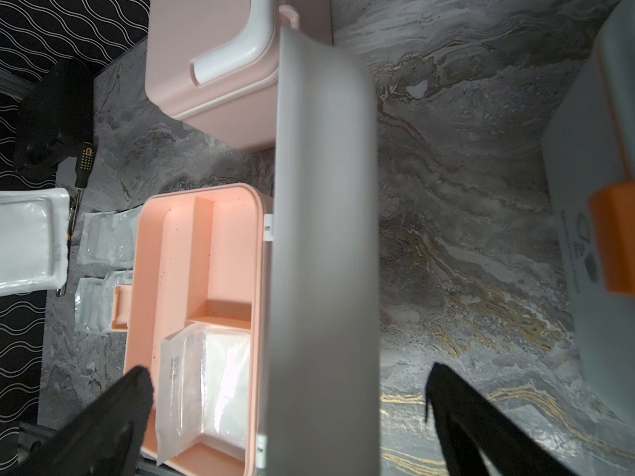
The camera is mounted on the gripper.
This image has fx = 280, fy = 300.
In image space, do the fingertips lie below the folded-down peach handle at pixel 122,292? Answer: Yes.
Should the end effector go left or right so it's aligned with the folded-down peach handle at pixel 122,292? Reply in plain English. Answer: In this image, the folded-down peach handle at pixel 122,292 sits on the gripper's left.
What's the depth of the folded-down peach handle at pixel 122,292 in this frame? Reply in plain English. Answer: Seen from the camera, the folded-down peach handle at pixel 122,292 lies at a depth of 33.5 cm.
